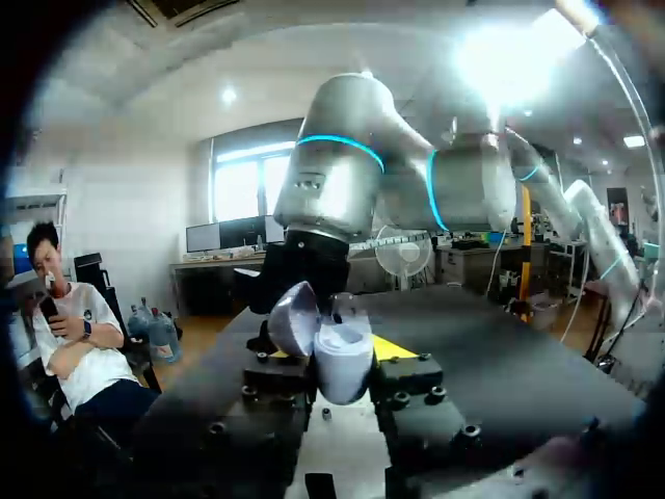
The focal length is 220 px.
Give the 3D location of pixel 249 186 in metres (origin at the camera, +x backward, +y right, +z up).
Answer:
(-2.832, -1.320, 0.969)

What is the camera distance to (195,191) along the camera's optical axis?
2.704 metres

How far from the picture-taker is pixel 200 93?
1.502 metres

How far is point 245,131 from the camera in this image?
8.660 ft

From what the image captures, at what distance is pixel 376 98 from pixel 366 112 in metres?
0.027

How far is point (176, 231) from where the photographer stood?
7.542ft

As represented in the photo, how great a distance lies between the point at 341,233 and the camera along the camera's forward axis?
183 millimetres

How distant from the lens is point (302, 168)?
17.4cm

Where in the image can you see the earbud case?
(344,362)

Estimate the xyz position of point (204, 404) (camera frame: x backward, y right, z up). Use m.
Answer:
(-0.203, -0.191, -0.208)

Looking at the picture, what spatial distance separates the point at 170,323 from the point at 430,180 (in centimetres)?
203.3

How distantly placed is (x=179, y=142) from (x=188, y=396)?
3.400 m

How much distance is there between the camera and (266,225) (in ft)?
8.171

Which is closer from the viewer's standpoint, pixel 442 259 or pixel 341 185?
pixel 341 185

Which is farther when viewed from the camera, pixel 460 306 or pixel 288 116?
pixel 288 116

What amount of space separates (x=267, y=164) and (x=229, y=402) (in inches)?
122.26

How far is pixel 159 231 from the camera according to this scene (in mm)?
1975
